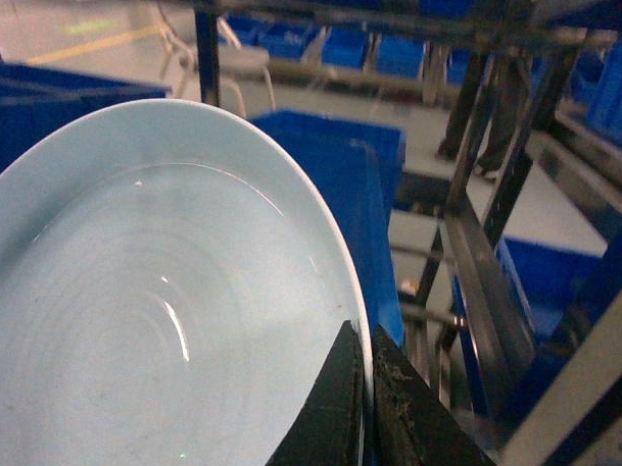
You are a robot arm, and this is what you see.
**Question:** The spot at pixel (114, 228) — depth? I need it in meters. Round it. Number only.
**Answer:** 0.15

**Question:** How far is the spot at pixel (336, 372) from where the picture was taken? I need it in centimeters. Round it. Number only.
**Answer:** 8

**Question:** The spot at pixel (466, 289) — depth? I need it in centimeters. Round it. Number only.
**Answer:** 70

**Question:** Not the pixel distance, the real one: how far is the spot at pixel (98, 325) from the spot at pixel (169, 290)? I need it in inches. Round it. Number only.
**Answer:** 1

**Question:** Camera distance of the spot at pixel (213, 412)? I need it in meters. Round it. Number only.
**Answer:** 0.11

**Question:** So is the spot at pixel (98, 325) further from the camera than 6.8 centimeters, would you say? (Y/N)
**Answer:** Y.

